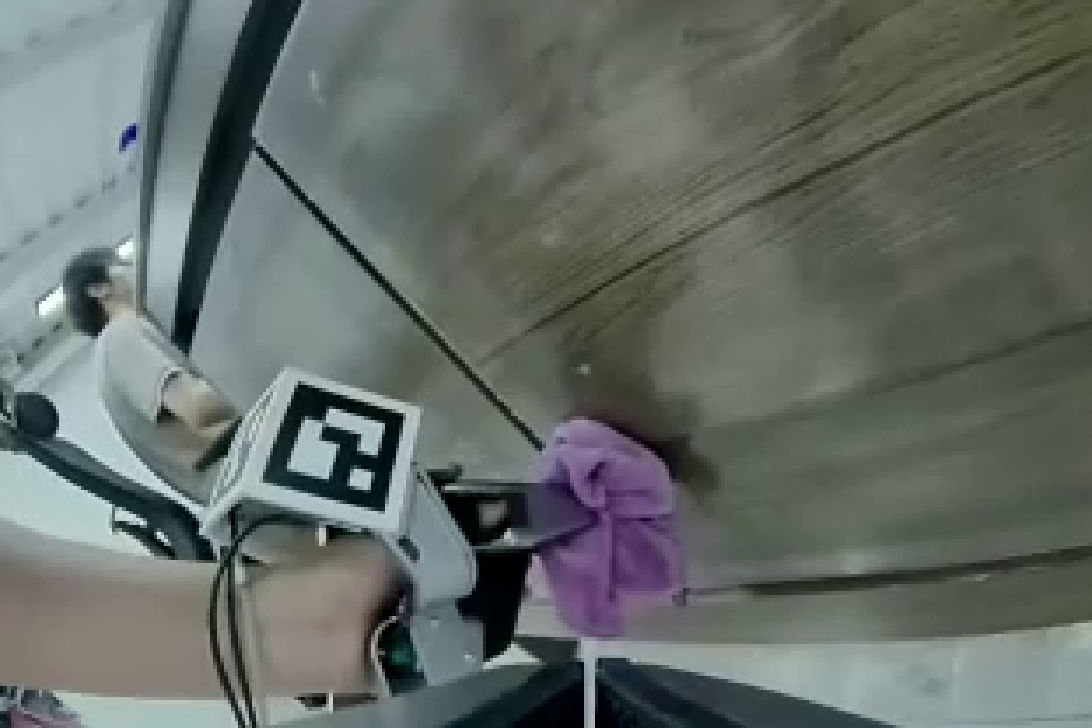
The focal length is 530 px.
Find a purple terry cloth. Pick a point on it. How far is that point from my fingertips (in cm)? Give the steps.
Where the fingertips would meet: at (553, 648), depth ≈ 10.7 cm
Purple terry cloth: at (628, 558), depth ≈ 30.8 cm
Forward = object depth − fingertip depth = 30.8 − 10.7 = 20.1 cm
Right of the fingertips ≈ 3.2 cm
Down from the fingertips ≈ 4.2 cm
Total distance = √(forward² + right² + down²) = √(20.1² + 3.2² + 4.2²) = 20.8 cm
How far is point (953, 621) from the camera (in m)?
0.302
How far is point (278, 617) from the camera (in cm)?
18.8
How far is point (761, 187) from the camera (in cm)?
18.5
